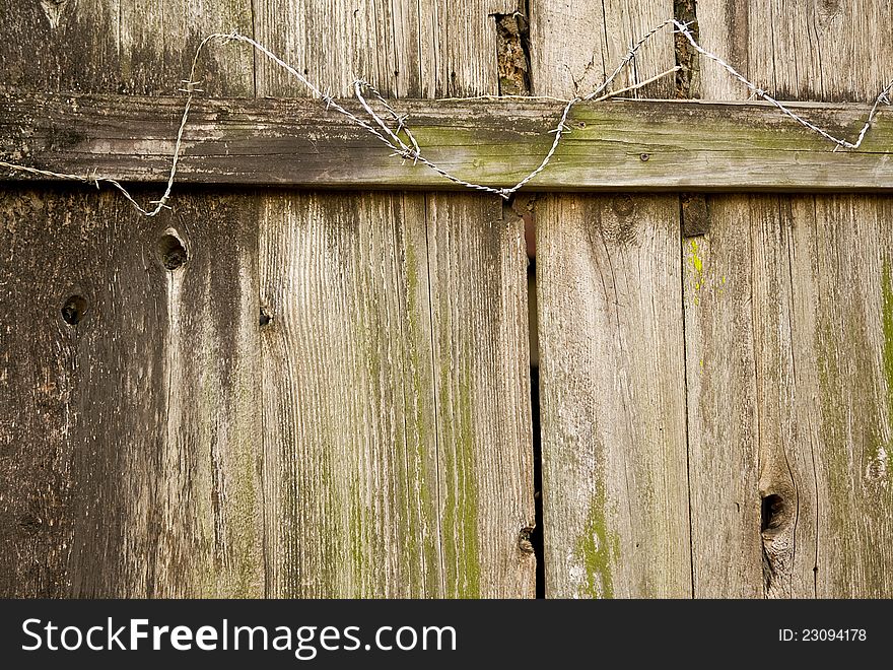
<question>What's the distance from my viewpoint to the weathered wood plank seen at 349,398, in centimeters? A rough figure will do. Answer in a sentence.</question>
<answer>Relative to the camera, the weathered wood plank seen at 349,398 sits at a depth of 85 centimeters.</answer>
